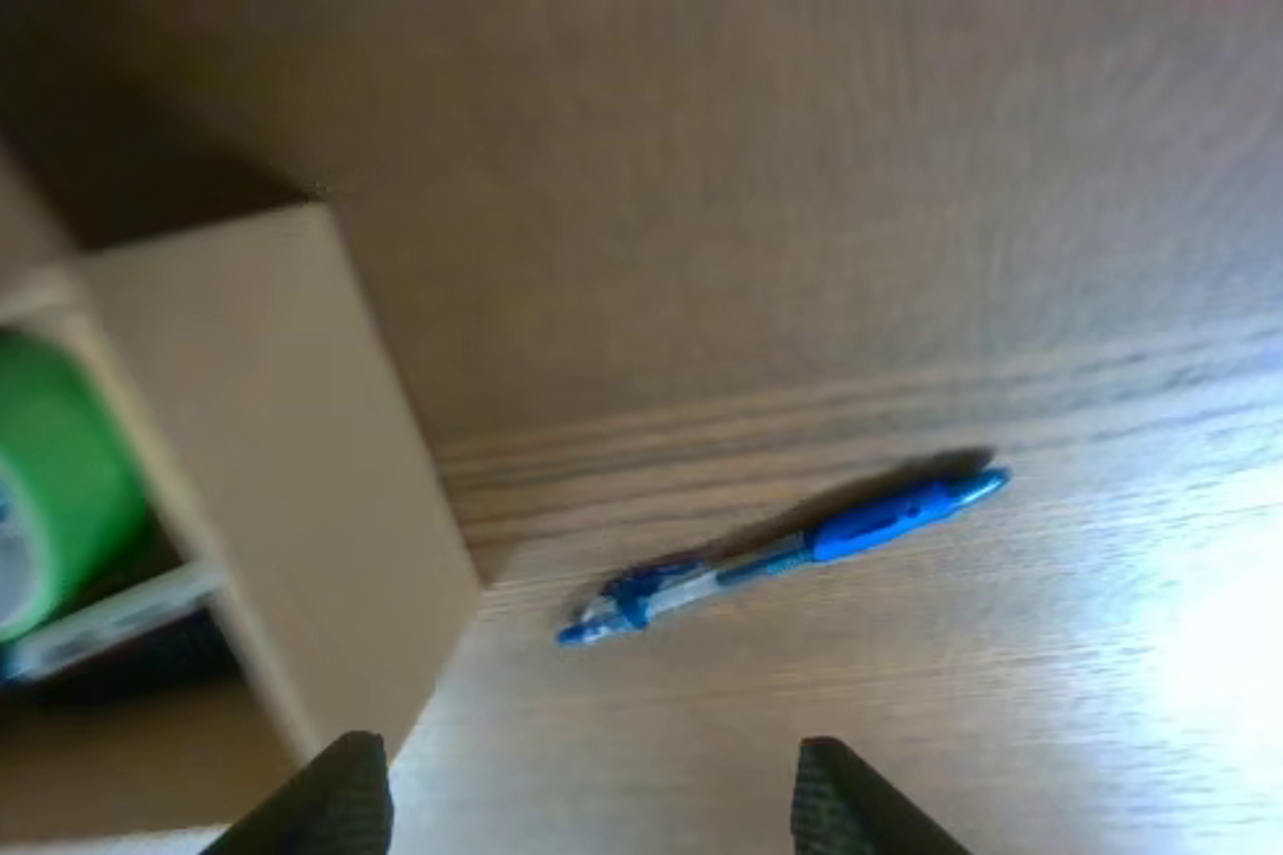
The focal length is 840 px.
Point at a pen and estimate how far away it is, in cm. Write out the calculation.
Pixel: (672, 584)
Opposite edges: (568, 624), (1003, 471)
Apparent span = sqrt((1003 - 568)**2 + (624 - 471)**2) = 461 px
Actual span ~ 14.0 cm
Distance from the camera = focal length * actual span / apparent span = 840 * 14.0 / 461 = 25.5 cm
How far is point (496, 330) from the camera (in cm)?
24.6
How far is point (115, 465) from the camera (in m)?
0.266
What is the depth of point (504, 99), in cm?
22.0
